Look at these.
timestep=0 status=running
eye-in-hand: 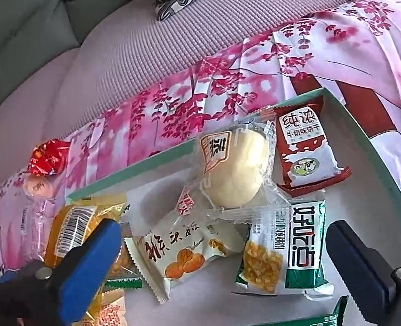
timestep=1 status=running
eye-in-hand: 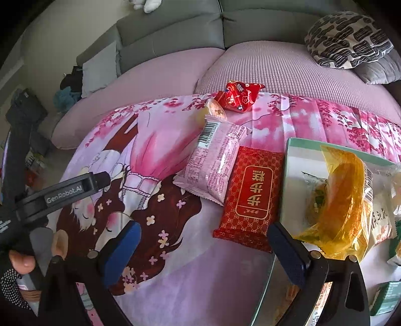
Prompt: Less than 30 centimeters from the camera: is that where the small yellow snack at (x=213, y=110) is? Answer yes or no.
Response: Yes

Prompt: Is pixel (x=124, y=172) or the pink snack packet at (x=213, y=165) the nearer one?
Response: pink snack packet at (x=213, y=165)

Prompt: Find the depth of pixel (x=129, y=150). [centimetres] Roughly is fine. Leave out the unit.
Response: 24

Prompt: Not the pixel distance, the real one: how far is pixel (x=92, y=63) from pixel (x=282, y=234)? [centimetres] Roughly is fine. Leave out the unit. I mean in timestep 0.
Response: 51

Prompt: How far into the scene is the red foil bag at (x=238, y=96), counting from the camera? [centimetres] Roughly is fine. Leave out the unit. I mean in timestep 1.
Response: 21

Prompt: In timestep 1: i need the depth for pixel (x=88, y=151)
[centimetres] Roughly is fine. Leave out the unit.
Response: 30

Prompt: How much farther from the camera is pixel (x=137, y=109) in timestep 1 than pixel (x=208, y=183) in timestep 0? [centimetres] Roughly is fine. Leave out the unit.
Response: 17

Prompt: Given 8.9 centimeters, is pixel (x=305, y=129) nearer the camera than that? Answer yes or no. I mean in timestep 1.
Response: No

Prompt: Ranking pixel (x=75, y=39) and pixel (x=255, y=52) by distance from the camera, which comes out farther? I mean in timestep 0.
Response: pixel (x=75, y=39)

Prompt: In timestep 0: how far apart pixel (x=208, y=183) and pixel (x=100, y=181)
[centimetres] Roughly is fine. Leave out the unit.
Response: 14

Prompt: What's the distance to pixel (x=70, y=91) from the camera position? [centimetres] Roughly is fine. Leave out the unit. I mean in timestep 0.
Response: 46

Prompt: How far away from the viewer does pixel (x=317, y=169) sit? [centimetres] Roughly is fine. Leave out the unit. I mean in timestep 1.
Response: 14

